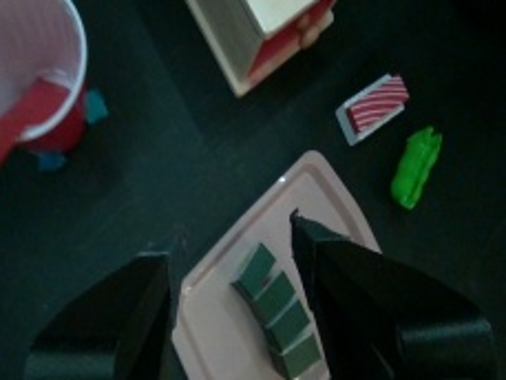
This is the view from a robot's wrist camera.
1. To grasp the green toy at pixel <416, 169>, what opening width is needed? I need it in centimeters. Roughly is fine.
The physical width of the green toy at pixel <416, 169> comes out to 3 cm.
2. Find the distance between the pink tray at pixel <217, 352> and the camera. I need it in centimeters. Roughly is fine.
The pink tray at pixel <217, 352> lies at roughly 34 cm from the camera.
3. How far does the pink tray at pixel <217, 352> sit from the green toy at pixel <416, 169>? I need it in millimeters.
The real-world distance between the green toy at pixel <416, 169> and the pink tray at pixel <217, 352> is approximately 277 mm.
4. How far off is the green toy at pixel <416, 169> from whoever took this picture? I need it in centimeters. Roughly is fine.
Seen from the camera, the green toy at pixel <416, 169> lies at a depth of 40 cm.
